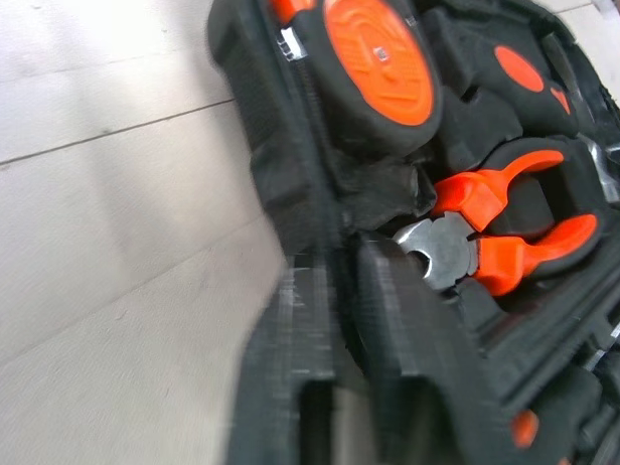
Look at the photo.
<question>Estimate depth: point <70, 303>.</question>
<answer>3.4 in</answer>
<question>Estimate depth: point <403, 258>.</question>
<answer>3.3 in</answer>
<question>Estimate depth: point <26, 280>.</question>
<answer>3.3 in</answer>
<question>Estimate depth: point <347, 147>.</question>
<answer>4.0 in</answer>
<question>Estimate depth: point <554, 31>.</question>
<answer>8.8 in</answer>
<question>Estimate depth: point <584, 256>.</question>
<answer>5.7 in</answer>
